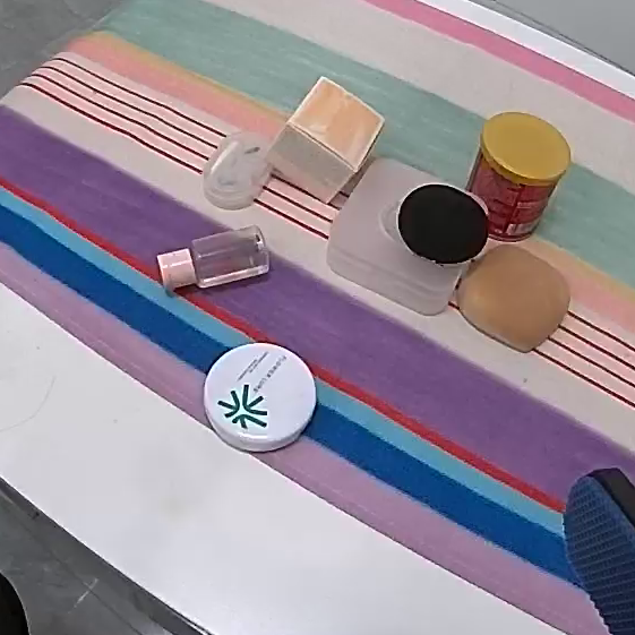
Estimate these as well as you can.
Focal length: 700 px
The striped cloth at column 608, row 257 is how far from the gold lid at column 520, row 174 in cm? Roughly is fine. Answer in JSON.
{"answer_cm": 10}
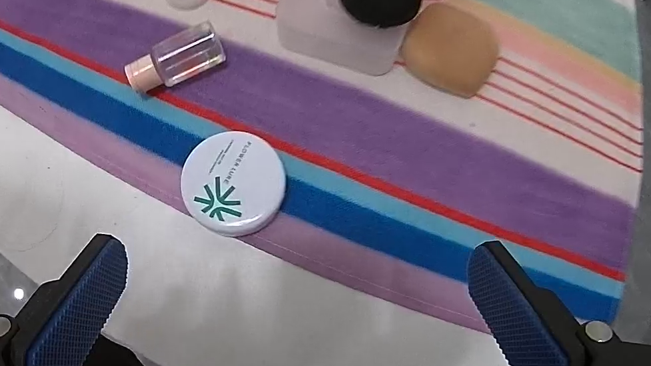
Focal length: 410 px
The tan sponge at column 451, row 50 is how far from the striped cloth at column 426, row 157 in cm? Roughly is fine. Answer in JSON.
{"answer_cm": 7}
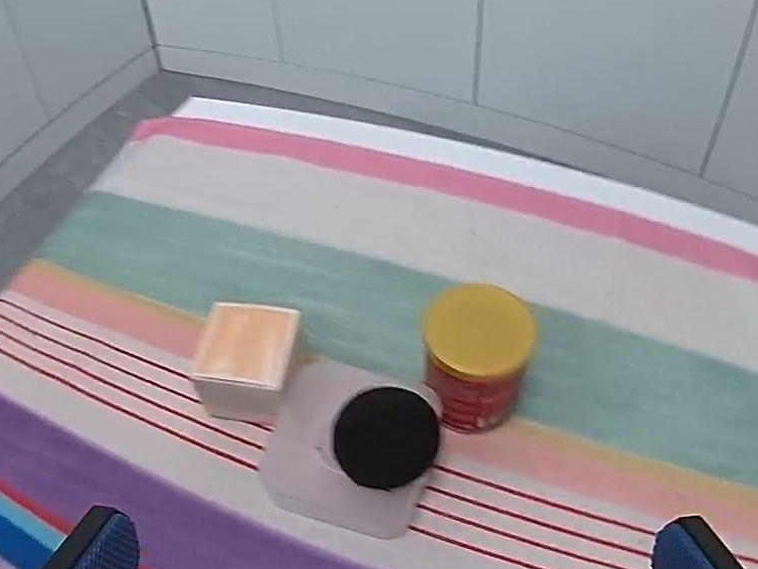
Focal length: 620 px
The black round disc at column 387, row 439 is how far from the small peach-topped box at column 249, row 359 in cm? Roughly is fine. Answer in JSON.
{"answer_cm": 8}
